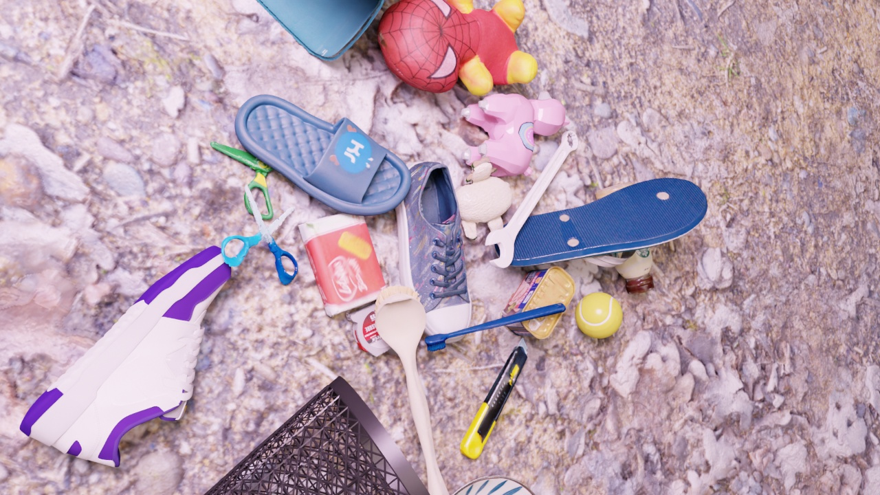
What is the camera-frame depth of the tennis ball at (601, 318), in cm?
89.3
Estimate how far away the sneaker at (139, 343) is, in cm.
63.4
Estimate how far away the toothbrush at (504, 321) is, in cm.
78.8
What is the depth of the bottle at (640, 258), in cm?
93.4
